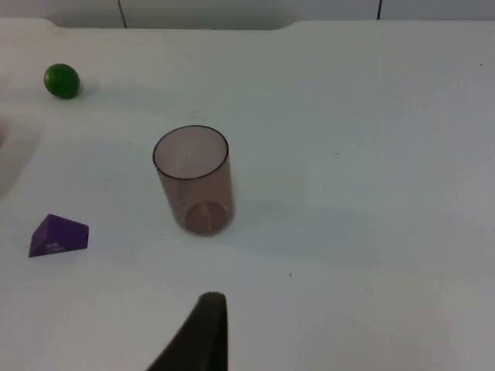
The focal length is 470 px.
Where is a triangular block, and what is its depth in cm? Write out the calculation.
Pixel: (59, 236)
Edges: (54, 215), (60, 252)
Span in pixels = sqrt((60 - 54)^2 + (252 - 215)^2) = 37 px
Actual span ≈ 3.8 cm
Depth = focal length * actual span / span in pixels = 470 * 3.8 / 37 = 48.3 cm
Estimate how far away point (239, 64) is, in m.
0.672
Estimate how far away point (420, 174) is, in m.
0.516
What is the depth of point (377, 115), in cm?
58.2
